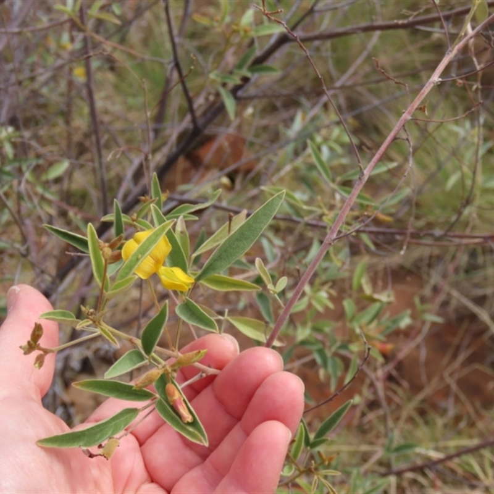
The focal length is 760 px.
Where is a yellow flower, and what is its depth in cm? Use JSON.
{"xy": [157, 263], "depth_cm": 28.2}
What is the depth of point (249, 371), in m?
0.343
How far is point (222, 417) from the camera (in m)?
0.362
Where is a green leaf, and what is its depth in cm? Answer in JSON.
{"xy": [92, 431], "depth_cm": 28.6}
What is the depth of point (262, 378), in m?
0.343
